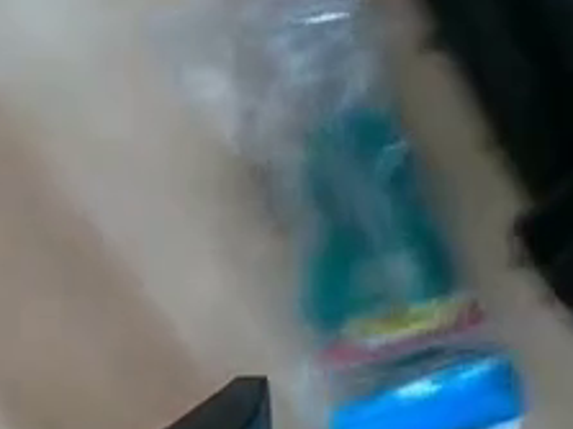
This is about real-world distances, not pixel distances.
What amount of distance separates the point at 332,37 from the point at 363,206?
0.089 ft

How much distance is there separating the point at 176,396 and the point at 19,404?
2.8 centimetres

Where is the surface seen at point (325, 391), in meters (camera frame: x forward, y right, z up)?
(0.147, 0.007, -0.032)

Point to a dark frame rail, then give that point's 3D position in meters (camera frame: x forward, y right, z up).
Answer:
(558, 88), at (0.118, 0.039, 0.018)

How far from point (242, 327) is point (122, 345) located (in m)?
0.021

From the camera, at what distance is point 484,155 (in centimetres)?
13.6

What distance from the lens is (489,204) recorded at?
0.138m

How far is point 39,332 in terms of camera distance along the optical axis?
0.147 m

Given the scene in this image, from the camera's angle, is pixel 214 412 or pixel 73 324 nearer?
pixel 214 412

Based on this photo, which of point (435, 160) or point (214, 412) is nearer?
point (214, 412)

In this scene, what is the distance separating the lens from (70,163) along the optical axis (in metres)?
0.138

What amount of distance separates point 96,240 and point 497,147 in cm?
6.8

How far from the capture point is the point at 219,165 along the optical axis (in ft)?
0.452

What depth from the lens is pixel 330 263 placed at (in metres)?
0.138

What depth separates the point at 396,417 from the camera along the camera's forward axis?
13.6 cm

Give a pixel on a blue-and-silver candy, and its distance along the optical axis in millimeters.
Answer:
(402,409), 135 millimeters

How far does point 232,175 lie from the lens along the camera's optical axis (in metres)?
0.138

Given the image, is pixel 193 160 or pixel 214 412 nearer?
pixel 214 412

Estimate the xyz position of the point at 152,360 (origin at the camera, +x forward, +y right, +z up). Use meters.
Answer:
(0.148, -0.023, -0.026)
